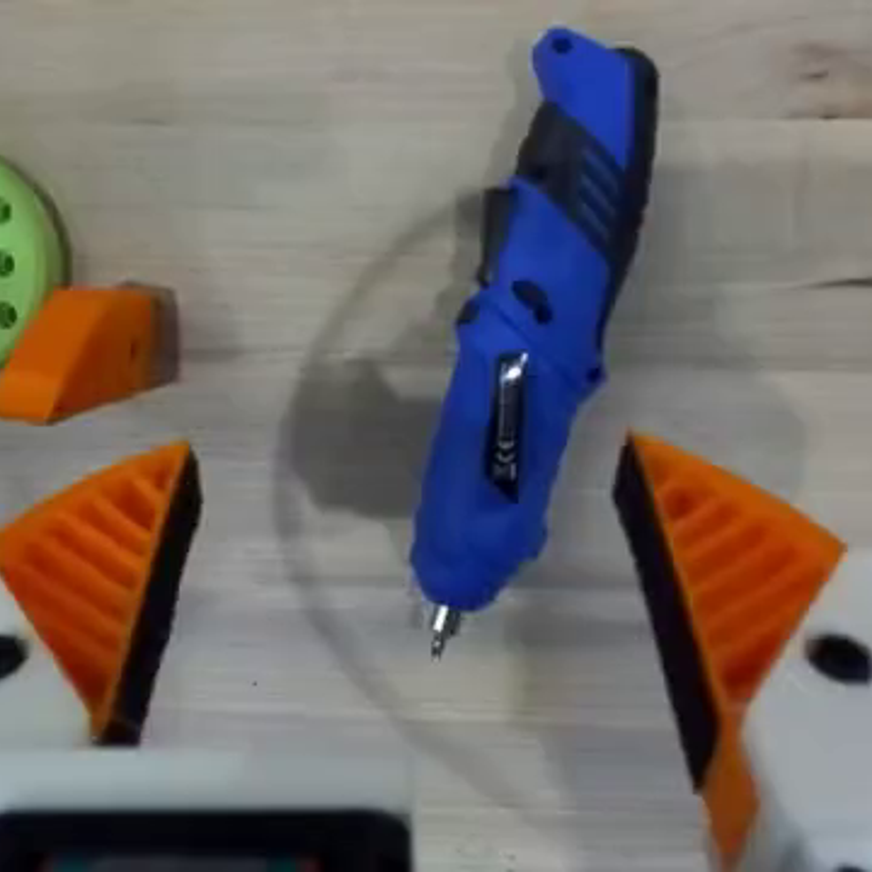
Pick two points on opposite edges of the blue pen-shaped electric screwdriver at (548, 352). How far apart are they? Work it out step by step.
Actual span ~ 5.2 cm
Endpoints: (456, 330), (602, 366)
Span in pixels = sqrt((602 - 456)**2 + (366 - 330)**2) = 150 px
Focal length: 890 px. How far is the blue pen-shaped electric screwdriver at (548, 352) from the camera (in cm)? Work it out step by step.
Distance = focal length * actual span / span in pixels = 890 * 5.2 / 150 = 30.9 cm
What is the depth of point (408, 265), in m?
0.339
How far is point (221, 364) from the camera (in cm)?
35.0
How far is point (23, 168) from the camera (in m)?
0.344
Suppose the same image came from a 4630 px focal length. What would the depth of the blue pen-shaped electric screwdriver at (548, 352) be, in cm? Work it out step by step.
Distance = focal length * actual span / span in pixels = 4630 * 5.2 / 150 = 160.5 cm
